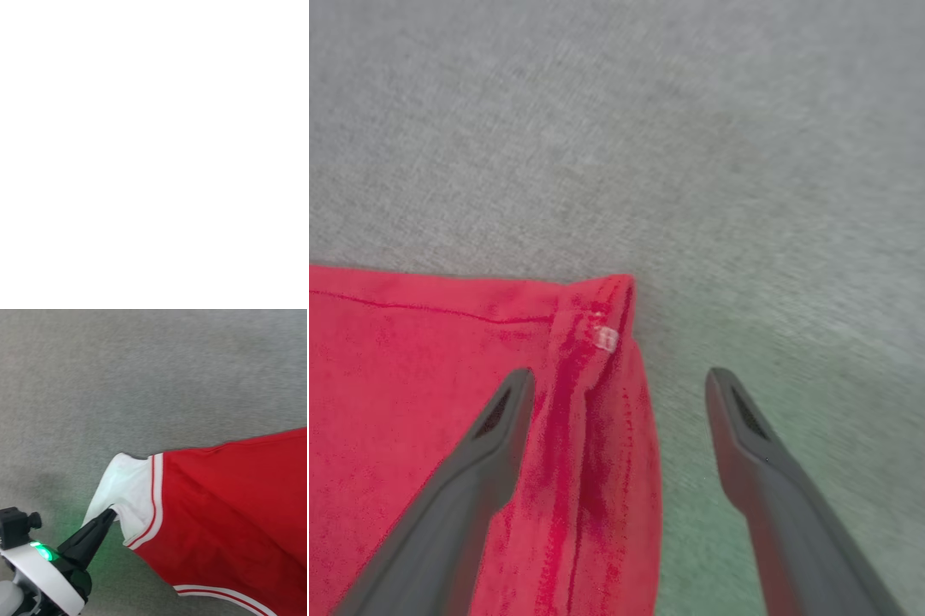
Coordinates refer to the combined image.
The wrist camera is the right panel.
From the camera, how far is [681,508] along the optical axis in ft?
0.44

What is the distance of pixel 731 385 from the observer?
99 mm

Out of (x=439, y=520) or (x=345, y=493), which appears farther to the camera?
(x=345, y=493)

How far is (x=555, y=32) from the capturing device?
0.16 metres

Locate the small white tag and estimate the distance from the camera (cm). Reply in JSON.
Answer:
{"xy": [604, 339], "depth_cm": 12.7}

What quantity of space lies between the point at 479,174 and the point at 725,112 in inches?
3.64

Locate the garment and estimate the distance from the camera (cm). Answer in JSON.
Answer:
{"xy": [318, 411], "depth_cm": 13.1}

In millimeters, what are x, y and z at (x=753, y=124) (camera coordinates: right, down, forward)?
(50, -68, 155)

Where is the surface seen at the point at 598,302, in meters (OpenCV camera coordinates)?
(-0.006, -0.002, 0.129)

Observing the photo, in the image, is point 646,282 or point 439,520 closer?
point 439,520

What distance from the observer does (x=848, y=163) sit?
0.15 metres

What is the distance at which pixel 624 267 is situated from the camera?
14.3 cm

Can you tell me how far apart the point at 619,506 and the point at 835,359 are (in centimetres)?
8.4

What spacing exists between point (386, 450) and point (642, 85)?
153mm

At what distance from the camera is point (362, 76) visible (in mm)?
156

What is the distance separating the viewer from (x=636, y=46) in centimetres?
16.0

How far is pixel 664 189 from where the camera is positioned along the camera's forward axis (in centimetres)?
14.8

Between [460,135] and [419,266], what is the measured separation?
0.166 ft
